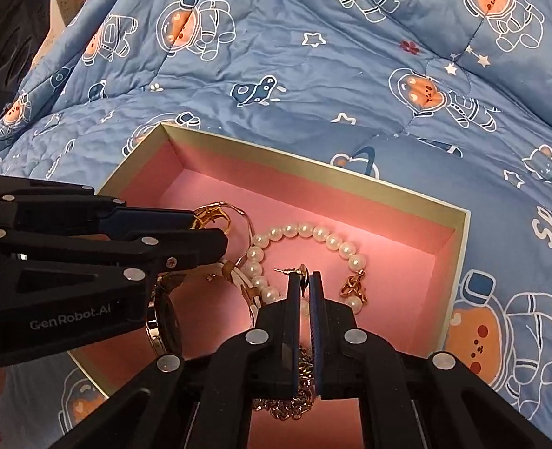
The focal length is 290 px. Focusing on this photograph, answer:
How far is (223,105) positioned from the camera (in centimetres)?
26.6

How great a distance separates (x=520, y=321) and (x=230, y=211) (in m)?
0.20

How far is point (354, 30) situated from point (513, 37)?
0.18 m

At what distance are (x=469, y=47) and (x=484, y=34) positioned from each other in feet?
0.08

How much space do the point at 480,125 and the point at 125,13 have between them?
17.23 inches

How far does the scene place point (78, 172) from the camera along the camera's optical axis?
0.24 meters

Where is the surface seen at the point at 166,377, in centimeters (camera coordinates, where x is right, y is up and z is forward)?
(-2.9, -4.0, 6.4)

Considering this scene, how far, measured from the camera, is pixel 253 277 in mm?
160

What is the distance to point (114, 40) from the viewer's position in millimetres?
278

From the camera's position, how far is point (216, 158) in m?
0.18

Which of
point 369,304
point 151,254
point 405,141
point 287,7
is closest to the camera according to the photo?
point 151,254

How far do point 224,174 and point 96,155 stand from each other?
0.539 ft

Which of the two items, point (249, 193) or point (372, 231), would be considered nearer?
point (372, 231)

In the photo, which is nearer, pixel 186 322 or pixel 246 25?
pixel 186 322

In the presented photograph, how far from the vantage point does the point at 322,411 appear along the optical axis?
0.12m

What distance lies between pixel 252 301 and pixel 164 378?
0.09 metres

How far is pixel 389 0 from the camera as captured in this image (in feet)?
0.72

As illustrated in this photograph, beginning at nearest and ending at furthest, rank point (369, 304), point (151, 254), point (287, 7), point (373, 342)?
point (373, 342) < point (151, 254) < point (369, 304) < point (287, 7)

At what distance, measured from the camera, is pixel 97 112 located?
0.998 ft

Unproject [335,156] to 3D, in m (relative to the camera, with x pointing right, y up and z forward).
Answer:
(0.042, 0.048, 0.194)

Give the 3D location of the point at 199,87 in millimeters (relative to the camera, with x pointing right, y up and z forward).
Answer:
(-92, 157, 297)

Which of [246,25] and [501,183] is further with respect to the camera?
[246,25]

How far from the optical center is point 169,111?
27.3 centimetres
